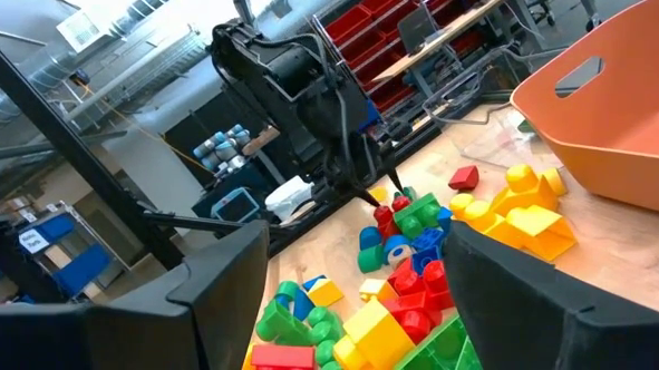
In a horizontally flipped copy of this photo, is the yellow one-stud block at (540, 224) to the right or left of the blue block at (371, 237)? left
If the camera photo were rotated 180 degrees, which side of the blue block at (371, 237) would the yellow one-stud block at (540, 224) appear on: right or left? left
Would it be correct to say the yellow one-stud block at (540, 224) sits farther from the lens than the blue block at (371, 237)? no
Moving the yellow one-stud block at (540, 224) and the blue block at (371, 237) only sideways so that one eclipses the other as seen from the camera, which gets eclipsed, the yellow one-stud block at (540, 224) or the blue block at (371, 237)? the blue block
